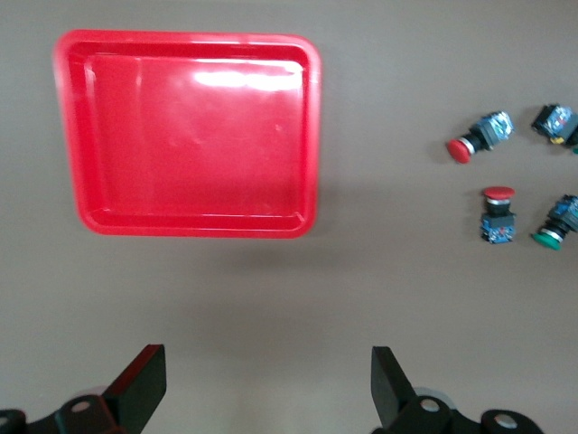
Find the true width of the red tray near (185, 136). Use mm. 332 mm
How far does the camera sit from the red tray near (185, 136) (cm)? 48.3 cm
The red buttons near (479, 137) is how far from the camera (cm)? 46.9 cm
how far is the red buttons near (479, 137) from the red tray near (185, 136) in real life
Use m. 0.400 m
